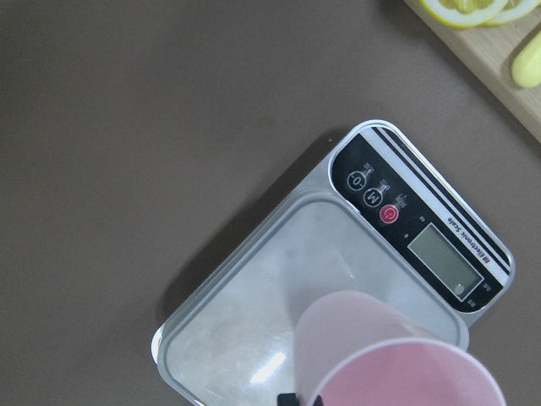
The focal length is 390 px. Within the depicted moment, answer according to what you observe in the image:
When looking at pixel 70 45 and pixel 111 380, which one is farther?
pixel 111 380

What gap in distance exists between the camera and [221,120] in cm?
24.1

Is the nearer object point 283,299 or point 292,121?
point 283,299

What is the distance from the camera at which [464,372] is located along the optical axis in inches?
7.13

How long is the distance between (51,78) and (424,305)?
25.7 centimetres

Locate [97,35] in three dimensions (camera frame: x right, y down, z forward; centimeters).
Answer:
(-10.0, -9.9, 22.7)

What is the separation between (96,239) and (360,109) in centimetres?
18.4

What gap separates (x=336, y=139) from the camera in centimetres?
25.0

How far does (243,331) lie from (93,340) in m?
0.10

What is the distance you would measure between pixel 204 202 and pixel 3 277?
0.13 metres

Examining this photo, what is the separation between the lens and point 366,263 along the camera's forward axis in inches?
8.93

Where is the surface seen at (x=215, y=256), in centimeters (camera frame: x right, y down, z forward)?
(-3.6, 3.3, 25.4)

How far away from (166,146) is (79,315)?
12.2 centimetres

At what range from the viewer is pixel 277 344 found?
229 millimetres

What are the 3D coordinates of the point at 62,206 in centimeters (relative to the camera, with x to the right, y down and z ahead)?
(-12.7, 0.1, 24.0)

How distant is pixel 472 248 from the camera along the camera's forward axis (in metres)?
0.25

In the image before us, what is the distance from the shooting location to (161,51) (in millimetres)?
232

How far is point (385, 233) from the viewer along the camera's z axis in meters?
0.24

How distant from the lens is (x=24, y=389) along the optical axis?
0.26m

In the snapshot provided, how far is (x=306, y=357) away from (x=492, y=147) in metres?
0.19
